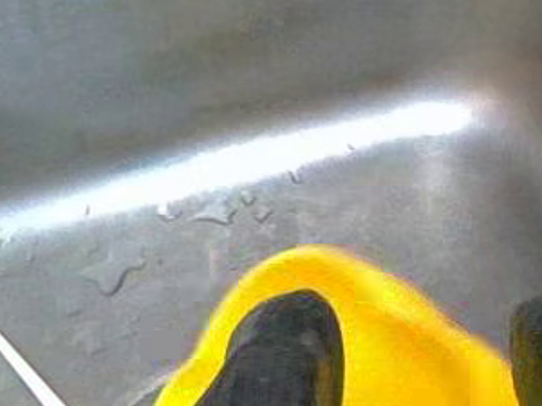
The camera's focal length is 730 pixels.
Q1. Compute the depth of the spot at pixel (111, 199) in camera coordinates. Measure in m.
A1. Around 0.333 m.

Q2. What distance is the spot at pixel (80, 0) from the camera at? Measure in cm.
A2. Around 27.8 cm.

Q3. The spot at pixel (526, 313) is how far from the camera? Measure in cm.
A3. Around 9.4 cm.

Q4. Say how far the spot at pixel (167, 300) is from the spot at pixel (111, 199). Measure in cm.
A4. Around 5.7 cm.

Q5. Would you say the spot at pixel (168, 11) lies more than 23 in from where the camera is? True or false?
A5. False.

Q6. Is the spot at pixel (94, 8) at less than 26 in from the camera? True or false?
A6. True.

